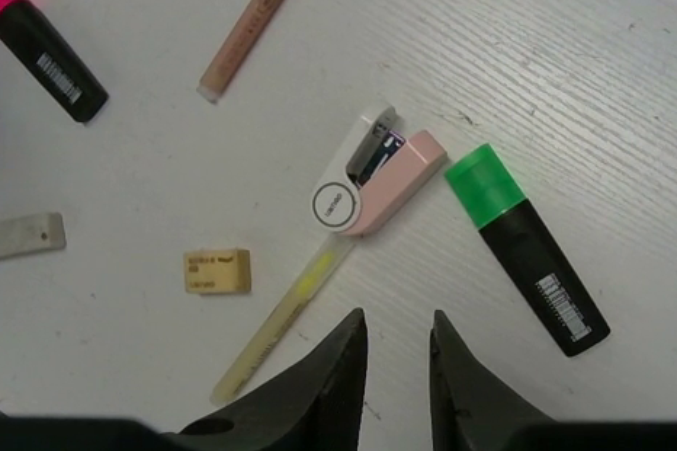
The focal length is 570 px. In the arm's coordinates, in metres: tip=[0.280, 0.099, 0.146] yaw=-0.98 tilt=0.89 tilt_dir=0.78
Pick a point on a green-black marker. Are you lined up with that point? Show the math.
Green-black marker: pixel (487, 191)
Going straight down, the gripper lands at: (470, 287)
Gap right in the picture ≈ 0.010 m
Gap up in the picture ≈ 0.045 m
Picture right, in the arm's axes = (cos(yaw), sin(yaw)) = (cos(-0.98), sin(-0.98)) = (0.557, -0.830)
Picture up, in the arm's axes = (-sin(yaw), cos(yaw)) = (0.830, 0.557)
Move = gap right · picture right + gap up · picture up = 0.010 · (0.557, -0.830) + 0.045 · (0.830, 0.557) = (0.043, 0.017) m
Target = tip + move = (0.280, 0.099) + (0.043, 0.017) = (0.323, 0.116) m
Length of the move = √(0.043² + 0.017²) = 0.046 m
Lined up (within 0.02 m)? 0.046 ≥ 0.02, so no
